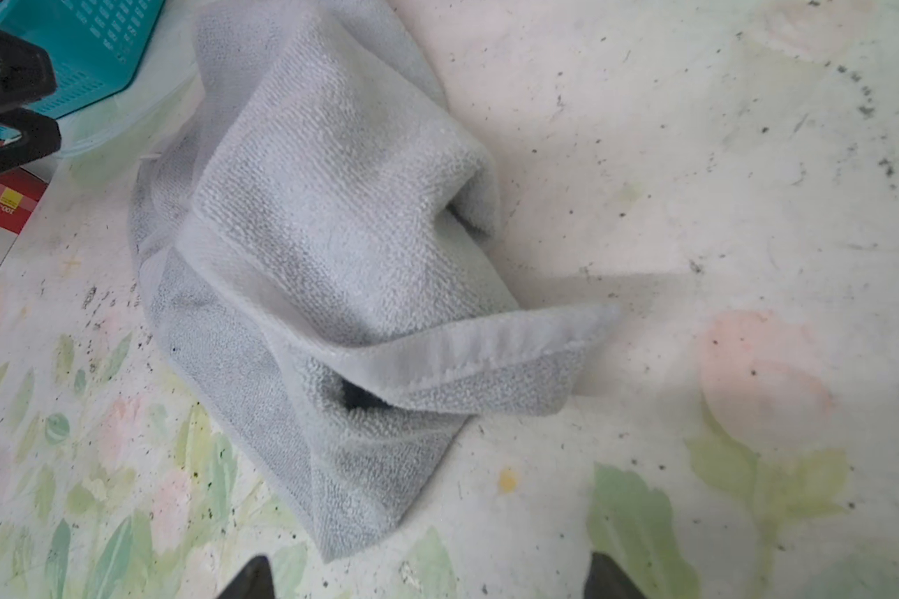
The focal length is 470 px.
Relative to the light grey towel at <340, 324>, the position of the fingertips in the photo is lower.
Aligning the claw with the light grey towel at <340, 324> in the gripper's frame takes 1in to the left and 1in up.
